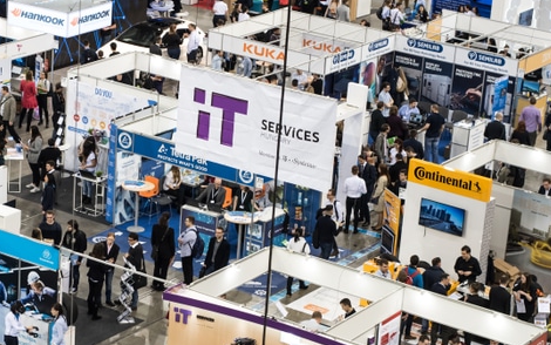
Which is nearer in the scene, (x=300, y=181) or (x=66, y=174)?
(x=300, y=181)

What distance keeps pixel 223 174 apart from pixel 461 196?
313cm

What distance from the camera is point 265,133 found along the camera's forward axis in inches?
649

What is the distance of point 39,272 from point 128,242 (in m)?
3.80

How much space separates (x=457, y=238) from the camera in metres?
19.9

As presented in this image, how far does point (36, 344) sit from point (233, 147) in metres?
3.05

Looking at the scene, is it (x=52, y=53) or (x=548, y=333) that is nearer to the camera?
(x=548, y=333)

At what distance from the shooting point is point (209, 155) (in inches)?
668

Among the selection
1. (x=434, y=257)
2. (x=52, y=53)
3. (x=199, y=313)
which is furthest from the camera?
(x=52, y=53)

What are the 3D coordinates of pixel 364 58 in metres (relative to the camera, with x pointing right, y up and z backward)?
(1.41, 1.83, -25.07)

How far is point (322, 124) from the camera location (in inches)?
640

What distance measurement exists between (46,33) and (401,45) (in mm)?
5860

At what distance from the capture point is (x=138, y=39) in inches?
1168

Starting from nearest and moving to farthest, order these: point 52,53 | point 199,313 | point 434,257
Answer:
point 199,313 < point 434,257 < point 52,53

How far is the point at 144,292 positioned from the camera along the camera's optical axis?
1914cm

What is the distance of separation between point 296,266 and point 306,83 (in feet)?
25.3

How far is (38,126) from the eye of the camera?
23.8m

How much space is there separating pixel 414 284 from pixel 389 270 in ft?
2.39

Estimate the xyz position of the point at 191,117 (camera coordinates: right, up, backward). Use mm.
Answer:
(-937, 610, -17283)

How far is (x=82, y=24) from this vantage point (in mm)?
25121

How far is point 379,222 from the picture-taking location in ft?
72.7

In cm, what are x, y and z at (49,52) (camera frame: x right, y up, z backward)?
(-373, 199, -2548)
